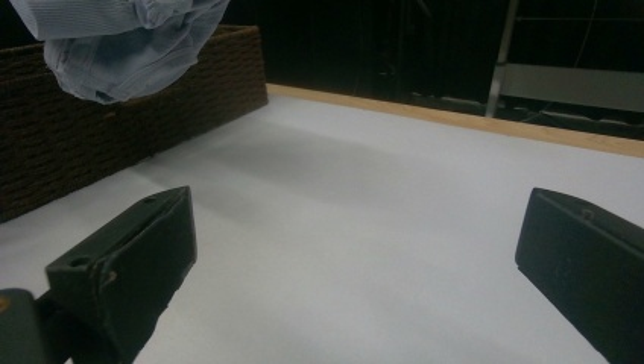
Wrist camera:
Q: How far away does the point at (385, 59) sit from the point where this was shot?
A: 183.3 centimeters
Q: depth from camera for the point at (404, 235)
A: 26.6 centimeters
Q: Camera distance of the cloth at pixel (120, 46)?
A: 23.4 centimeters
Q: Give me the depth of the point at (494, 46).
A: 186.0 centimeters
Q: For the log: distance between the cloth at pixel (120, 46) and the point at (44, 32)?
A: 4.2 centimeters
